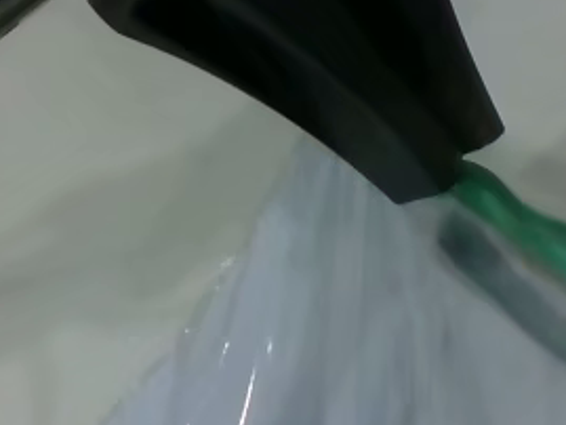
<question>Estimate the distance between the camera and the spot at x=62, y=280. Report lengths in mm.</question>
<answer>approximately 443 millimeters</answer>
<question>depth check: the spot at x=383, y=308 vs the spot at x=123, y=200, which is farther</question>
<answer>the spot at x=123, y=200</answer>
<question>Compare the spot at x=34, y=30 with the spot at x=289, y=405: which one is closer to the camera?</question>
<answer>the spot at x=289, y=405</answer>
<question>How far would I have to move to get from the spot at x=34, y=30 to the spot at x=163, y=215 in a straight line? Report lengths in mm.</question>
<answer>approximately 158 millimeters</answer>
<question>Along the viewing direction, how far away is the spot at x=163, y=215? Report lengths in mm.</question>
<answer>approximately 443 millimeters</answer>
